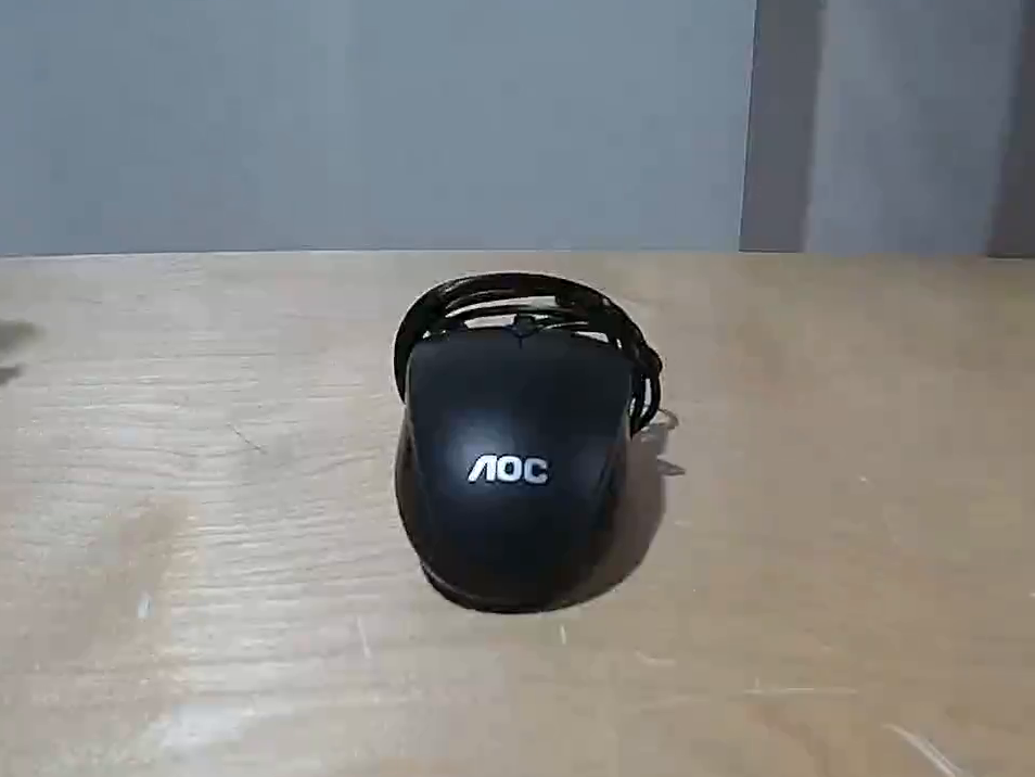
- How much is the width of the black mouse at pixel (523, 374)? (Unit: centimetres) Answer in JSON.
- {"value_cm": 5.3}
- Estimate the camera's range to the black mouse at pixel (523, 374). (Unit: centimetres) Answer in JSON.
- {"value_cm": 25.3}
